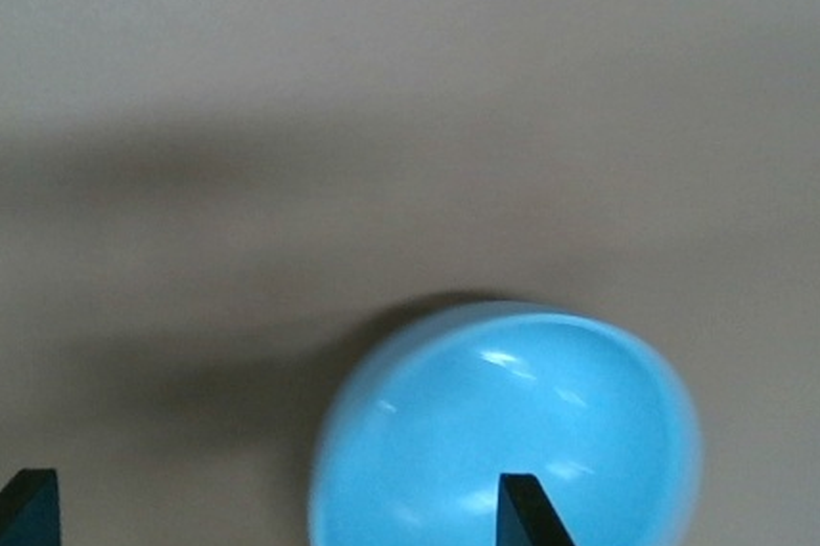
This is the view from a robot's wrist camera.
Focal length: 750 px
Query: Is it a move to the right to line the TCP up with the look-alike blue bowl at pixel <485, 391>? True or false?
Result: True
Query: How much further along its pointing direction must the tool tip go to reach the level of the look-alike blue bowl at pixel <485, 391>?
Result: Close to 12.0 centimetres.
